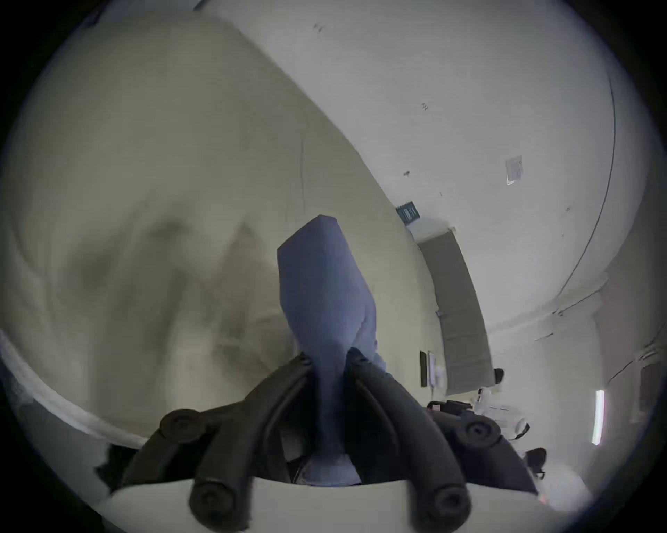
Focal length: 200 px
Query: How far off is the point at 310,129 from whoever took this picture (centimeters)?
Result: 52.9 centimeters
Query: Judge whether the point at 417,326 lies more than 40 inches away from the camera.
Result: no
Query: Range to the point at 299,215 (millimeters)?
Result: 347 millimeters
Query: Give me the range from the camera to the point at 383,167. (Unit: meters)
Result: 1.095 meters
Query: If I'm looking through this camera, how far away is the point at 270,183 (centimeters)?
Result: 30.4 centimeters
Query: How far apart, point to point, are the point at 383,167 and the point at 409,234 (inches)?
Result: 18.8 inches
